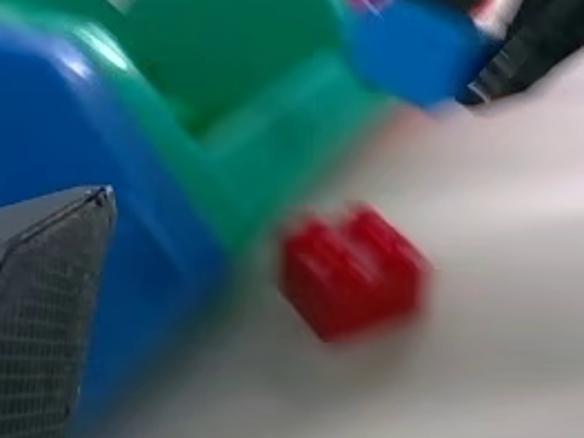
[INFO] closer to viewer the surface at (287, 196) vs the surface at (103, 61): surface at (103, 61)
[INFO] distance from the small red brick at (354, 272) to the surface at (367, 319) (cm): 1.4
[INFO] depth of the small red brick at (354, 272) (cm): 22.4
[INFO] closer: the surface at (374, 114) or the surface at (360, 32): surface at (360, 32)
[INFO] lens-to-surface at (367, 319) distance (cm): 23.0
